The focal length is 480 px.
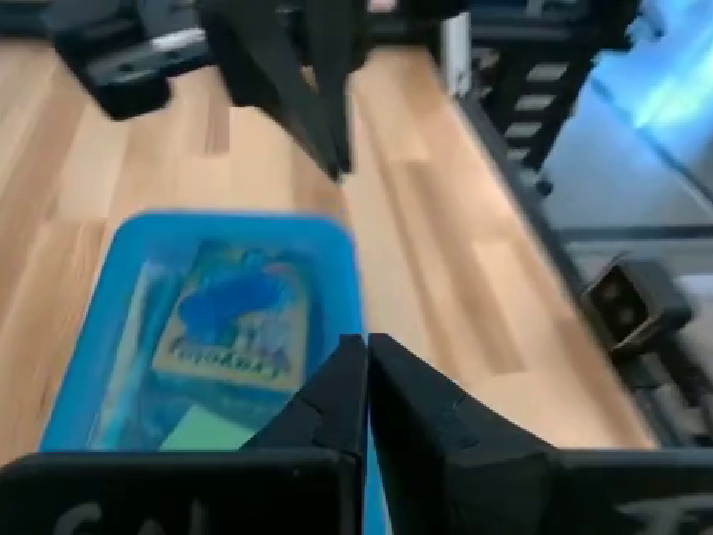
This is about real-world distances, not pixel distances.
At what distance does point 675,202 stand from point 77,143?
2184 mm

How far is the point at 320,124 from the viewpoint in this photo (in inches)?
7.05

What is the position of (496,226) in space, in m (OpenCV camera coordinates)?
(0.109, -0.032, 0.387)

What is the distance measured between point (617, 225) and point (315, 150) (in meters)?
1.918

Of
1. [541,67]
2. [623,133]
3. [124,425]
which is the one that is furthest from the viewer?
[623,133]

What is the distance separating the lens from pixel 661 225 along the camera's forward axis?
187.0cm

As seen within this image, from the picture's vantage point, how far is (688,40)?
3246 mm

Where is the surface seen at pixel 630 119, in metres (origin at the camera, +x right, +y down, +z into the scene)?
(1.328, -0.720, 2.437)

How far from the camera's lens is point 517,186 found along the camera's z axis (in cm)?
42.7

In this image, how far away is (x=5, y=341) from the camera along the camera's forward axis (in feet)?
0.860

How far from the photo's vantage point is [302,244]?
0.280 metres

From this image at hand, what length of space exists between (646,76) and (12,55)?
10.427 feet

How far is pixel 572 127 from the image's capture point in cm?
230.8

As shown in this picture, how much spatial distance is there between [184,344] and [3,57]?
45.3cm

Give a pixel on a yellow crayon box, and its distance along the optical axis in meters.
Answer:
(236, 327), 0.244 meters

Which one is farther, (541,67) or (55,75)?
(541,67)

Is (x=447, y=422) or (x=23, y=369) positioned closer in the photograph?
(x=447, y=422)

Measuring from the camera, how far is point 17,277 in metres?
0.294
